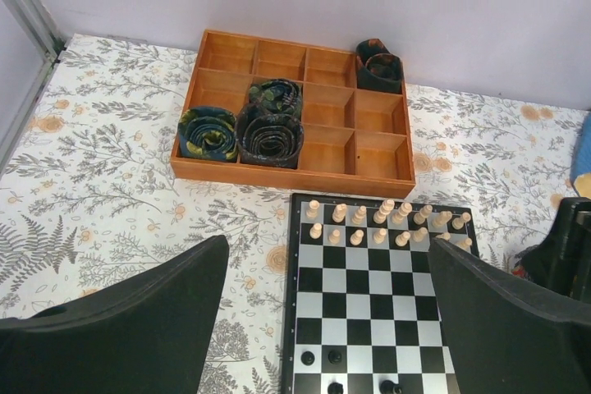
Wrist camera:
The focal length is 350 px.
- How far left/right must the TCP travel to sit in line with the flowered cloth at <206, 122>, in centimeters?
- Left: 18.2cm.
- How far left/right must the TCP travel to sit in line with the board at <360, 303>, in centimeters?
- Right: 3.6cm.
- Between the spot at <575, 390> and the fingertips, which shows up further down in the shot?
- The spot at <575, 390>.
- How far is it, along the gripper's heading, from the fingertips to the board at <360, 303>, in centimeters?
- 11.2cm.
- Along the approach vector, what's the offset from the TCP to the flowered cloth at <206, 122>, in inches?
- 12.9in.
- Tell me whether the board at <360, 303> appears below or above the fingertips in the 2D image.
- Below.
